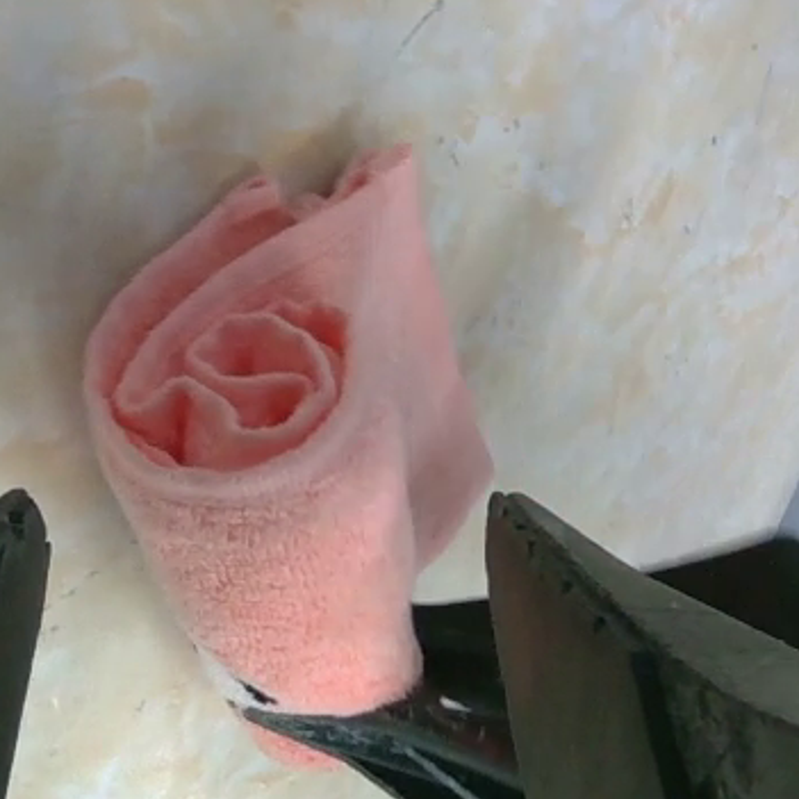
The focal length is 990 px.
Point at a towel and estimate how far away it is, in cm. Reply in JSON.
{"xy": [292, 451], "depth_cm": 17.0}
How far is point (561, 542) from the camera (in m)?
0.120
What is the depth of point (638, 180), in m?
0.332
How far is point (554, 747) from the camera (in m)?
0.115
